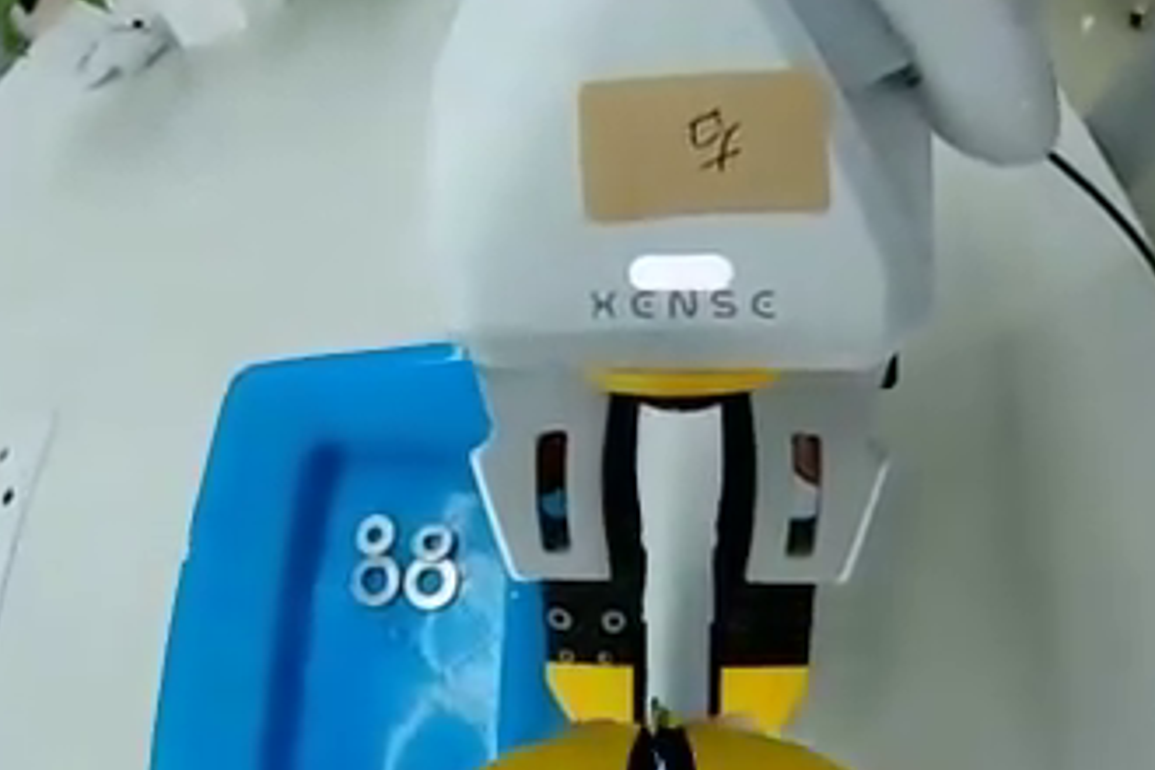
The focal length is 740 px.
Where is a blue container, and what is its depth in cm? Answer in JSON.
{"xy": [327, 722], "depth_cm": 21.7}
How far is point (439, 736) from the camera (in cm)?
21.3
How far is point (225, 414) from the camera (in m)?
0.229
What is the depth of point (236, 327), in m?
0.323
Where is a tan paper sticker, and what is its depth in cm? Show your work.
Position in the image: (684, 145)
Endpoints: (581, 153), (829, 139)
Size in pixels = sqrt((829 - 581)^2 + (153 - 139)^2) = 248 px
True size ≈ 2.6 cm
Distance from the camera = focal length * true size / size in pixels = 740 * 2.6 / 248 = 7.8 cm
